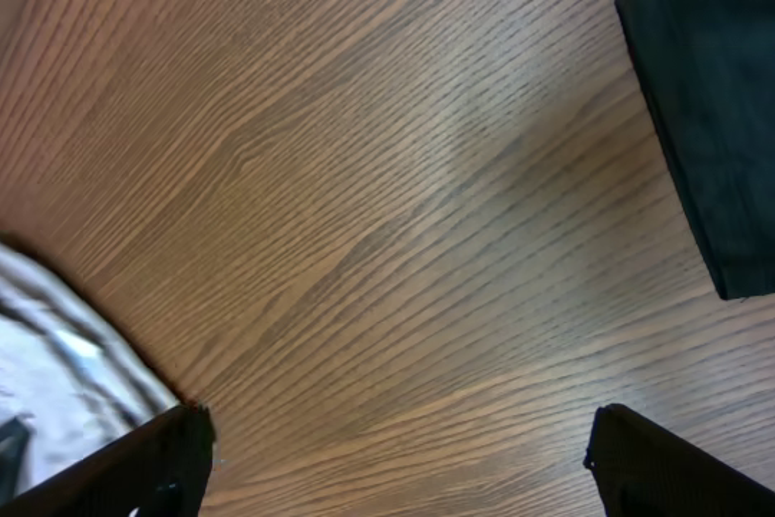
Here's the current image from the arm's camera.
<question>Gripper needs to go left or right to reach the garment at [751, 63]?</question>
<answer>The garment at [751, 63] lies to the gripper's right.</answer>
<question>How much up-down offset separates the garment at [751, 63] from the TCP's approach line in the tool frame? Measure in millimetres.</question>
<answer>The vertical component of the garment at [751, 63]'s offset from the gripper axis, in the wrist image, is 64mm up.</answer>
<question>Along the gripper's axis, how far is the garment at [751, 63] ahead of the jaws? Measure in millimetres.</question>
<answer>Ignoring sideways offset, the garment at [751, 63] is ahead of the fingertips along the approach axis by 148mm.</answer>
